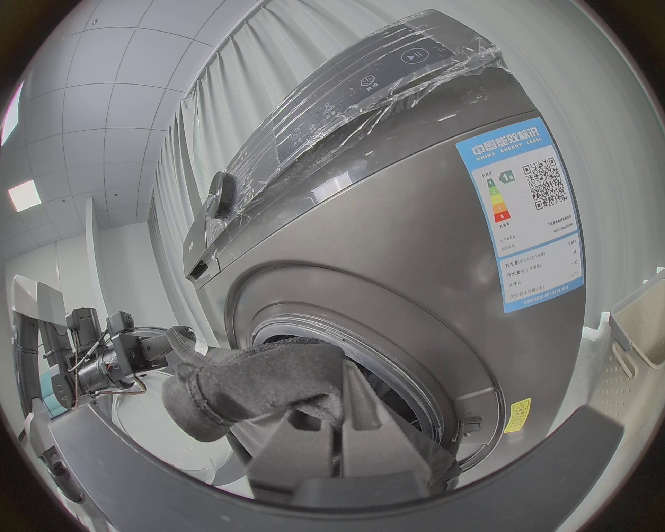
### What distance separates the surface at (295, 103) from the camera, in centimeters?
12.5 centimeters

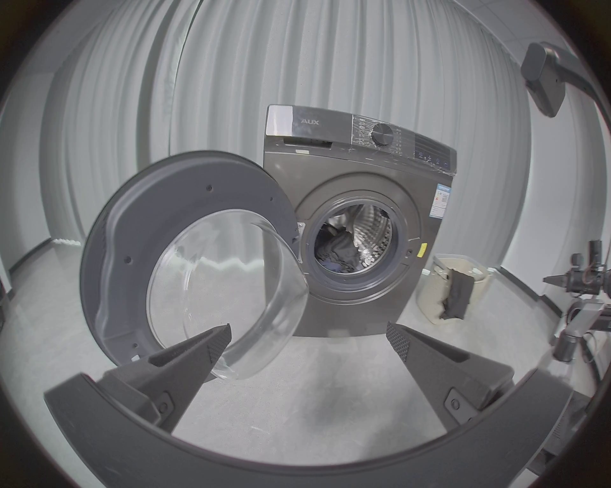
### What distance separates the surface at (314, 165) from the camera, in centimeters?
39.7 centimeters

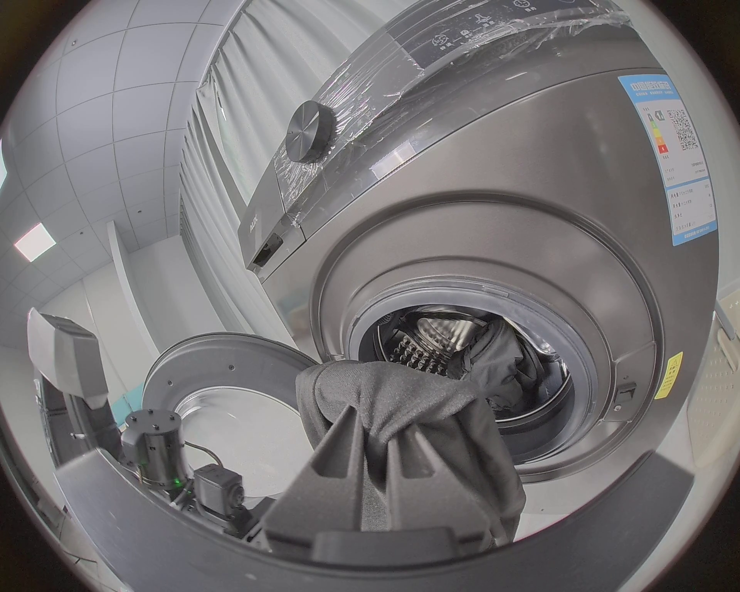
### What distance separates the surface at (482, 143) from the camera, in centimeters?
9.6 centimeters

